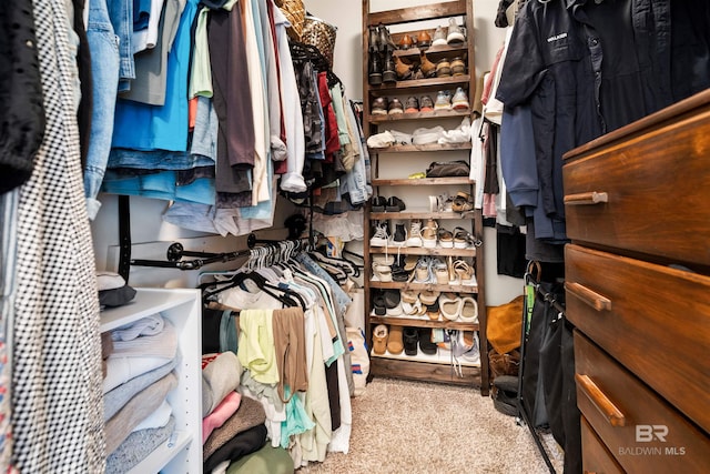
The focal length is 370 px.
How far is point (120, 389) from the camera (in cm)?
85.2
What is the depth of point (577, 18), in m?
1.097
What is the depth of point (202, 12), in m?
0.983
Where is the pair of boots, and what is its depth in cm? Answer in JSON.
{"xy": [381, 57], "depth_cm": 200.5}
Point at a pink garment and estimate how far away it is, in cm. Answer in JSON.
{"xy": [492, 77], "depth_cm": 145.3}
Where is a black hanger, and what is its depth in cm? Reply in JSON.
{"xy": [242, 280], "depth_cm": 143.2}
